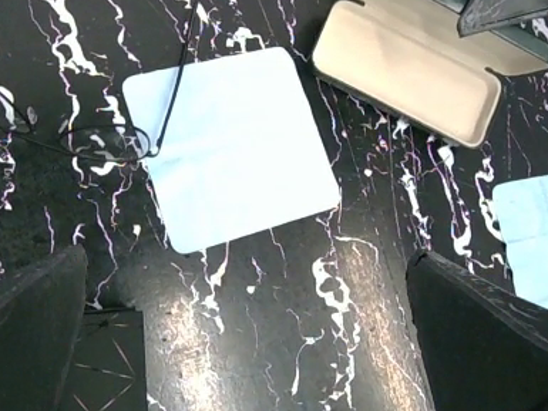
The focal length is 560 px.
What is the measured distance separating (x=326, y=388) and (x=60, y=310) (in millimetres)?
309

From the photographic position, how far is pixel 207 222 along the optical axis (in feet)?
1.30

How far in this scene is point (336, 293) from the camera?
421 mm

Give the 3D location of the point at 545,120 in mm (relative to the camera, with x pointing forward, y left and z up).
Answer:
(530, -257, 81)

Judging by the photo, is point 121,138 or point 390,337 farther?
point 390,337

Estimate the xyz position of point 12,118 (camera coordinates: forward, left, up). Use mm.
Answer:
(362, 175, 58)

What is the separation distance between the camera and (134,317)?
0.34 metres

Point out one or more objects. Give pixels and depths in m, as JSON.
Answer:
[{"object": "light blue cloth", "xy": [238, 147], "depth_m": 0.415}]

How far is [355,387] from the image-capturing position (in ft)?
1.35

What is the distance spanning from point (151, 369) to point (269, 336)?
0.09m

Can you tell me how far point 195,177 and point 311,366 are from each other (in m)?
0.16

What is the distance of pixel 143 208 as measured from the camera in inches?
15.04

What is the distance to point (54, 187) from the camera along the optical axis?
364 mm

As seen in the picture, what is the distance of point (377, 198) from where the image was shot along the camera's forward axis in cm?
44.9

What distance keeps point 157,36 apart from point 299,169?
0.15 meters

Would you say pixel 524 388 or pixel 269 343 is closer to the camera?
pixel 524 388

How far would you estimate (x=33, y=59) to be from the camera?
1.227 ft
